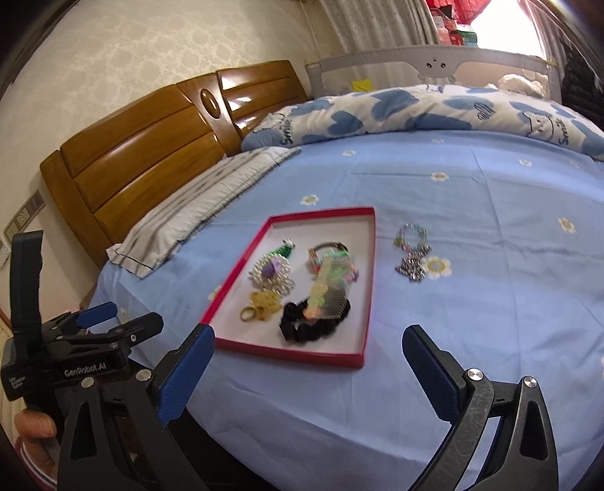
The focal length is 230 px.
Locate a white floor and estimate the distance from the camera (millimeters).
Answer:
[260,333], 281 millimeters

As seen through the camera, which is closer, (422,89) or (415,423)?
(415,423)

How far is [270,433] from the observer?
0.183 m

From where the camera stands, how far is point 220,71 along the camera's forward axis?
932 millimetres

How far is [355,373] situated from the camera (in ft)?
0.682

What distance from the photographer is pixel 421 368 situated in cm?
8.8

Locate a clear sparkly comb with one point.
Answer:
[329,291]

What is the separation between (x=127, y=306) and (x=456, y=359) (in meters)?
0.618

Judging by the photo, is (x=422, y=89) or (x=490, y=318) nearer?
(x=490, y=318)

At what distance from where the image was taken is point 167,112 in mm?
770

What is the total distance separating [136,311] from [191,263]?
0.170 meters

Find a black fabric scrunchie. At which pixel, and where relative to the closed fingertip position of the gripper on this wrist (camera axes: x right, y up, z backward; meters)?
(302, 328), offset (-0.006, -0.038, -0.120)

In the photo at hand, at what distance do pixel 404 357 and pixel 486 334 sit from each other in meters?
0.100

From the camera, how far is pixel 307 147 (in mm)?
915

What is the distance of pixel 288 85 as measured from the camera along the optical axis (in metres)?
1.355

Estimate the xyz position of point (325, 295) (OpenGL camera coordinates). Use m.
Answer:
(0.022, -0.042, -0.276)

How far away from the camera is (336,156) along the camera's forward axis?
0.733m

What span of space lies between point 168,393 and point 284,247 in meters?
0.344

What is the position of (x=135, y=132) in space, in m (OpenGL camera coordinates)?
(-0.732, 0.548, -0.677)

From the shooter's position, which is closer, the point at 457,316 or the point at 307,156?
the point at 457,316
